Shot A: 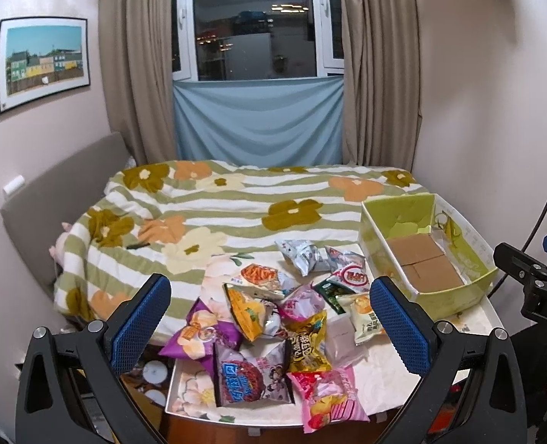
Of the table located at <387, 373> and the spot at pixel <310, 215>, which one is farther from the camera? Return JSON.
{"result": "spot at pixel <310, 215>"}
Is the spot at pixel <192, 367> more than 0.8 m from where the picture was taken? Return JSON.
{"result": false}
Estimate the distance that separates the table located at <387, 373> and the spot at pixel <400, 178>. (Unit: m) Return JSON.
{"result_m": 1.254}
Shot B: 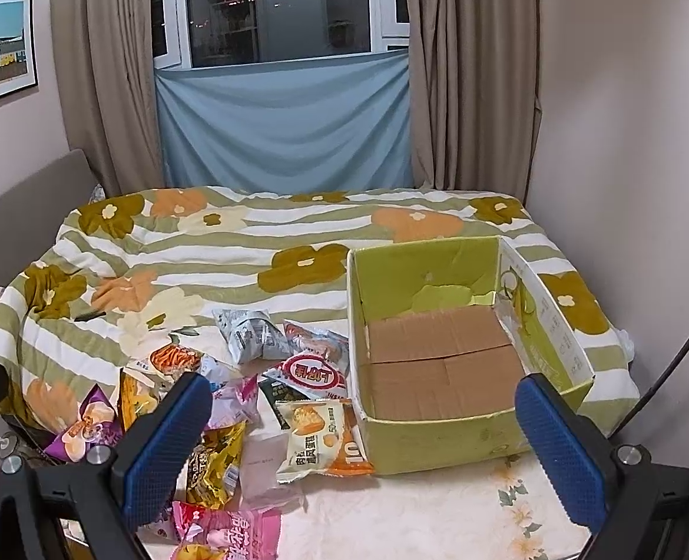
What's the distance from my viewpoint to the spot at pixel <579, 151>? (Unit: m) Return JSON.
{"result_m": 1.011}
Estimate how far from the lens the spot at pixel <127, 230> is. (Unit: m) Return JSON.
{"result_m": 1.197}
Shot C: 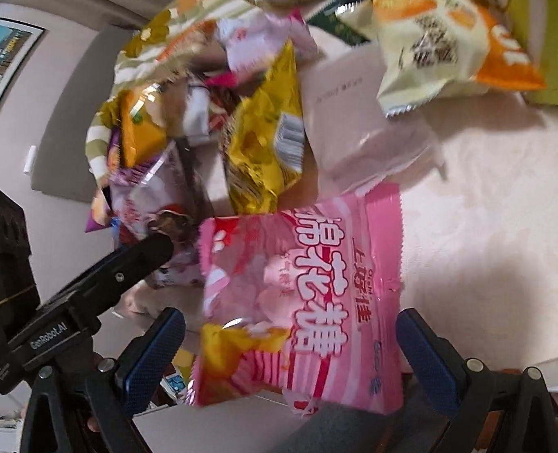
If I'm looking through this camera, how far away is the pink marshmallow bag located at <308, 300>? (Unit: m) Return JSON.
{"result_m": 0.091}
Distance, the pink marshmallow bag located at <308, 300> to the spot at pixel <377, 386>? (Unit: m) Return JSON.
{"result_m": 0.054}
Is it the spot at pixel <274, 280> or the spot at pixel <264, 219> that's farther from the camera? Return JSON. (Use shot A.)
{"result": "spot at pixel <264, 219>"}
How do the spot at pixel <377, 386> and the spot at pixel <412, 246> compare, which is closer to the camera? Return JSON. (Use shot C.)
{"result": "spot at pixel <377, 386>"}
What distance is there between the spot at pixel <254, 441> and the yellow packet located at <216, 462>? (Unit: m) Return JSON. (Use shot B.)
{"result_m": 0.057}
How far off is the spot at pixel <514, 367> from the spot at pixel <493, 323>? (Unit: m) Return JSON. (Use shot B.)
{"result_m": 0.093}
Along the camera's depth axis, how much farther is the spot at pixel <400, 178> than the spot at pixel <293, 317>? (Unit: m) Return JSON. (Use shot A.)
{"result_m": 0.896}
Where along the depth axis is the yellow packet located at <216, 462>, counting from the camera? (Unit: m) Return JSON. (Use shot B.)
{"result_m": 0.341}
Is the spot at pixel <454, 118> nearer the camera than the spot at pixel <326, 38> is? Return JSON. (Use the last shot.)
{"result": true}
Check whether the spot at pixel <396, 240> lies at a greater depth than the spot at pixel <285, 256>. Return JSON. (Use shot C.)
{"result": true}
